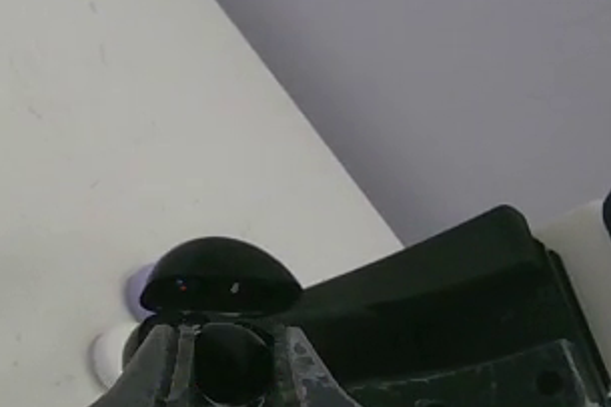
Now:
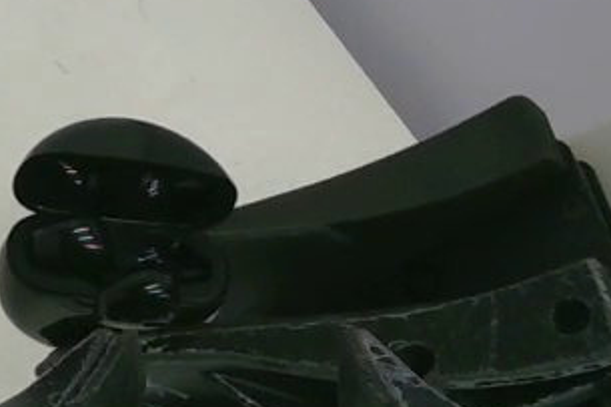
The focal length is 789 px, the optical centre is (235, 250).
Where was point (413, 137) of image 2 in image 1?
[348, 175]
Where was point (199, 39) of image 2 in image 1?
[157, 84]
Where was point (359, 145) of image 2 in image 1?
[302, 183]
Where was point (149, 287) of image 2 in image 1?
moved
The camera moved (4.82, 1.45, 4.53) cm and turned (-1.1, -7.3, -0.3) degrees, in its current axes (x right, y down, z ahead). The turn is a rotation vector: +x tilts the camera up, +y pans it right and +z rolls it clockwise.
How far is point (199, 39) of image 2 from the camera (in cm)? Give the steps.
Match in image 1: (157, 84)
Lens distortion: small
Without the rotation = (157, 84) rotated by (1.1, 7.3, 0.3) degrees = (259, 69)
Shift in x = 259 − 199 = 60 px
Pixels from centre = 259 − 235 = 24 px
Depth = (focal length × move right − pixels from centre × move ahead) / shift = (789 × 4.82 − 24 × 4.53) / 60 = (3802.98 − 108.72) / 60 = 3694.26 / 60 = 61.6 cm
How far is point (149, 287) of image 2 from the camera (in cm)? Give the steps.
Match in image 1: it moved, so can't triangulate
Depth ≈ 16.4 cm
